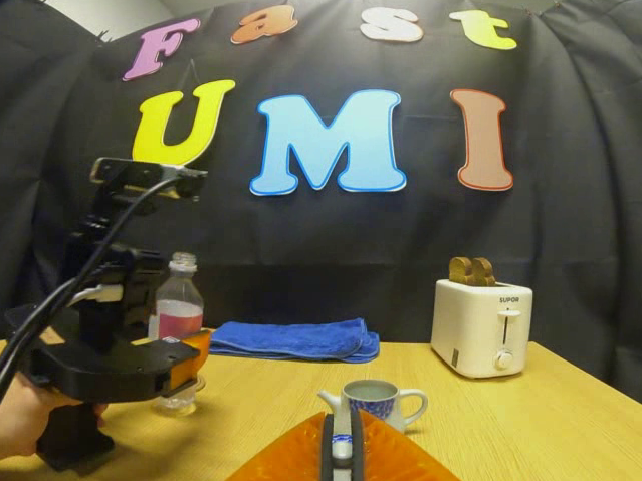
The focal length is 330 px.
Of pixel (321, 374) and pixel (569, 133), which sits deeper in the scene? pixel (569, 133)
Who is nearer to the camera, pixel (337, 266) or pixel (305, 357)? pixel (305, 357)
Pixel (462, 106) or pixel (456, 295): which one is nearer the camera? pixel (456, 295)
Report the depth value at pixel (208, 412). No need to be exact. approximately 33 cm
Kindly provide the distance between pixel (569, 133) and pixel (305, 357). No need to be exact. approximately 90 cm
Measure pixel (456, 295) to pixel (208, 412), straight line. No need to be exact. approximately 43 cm
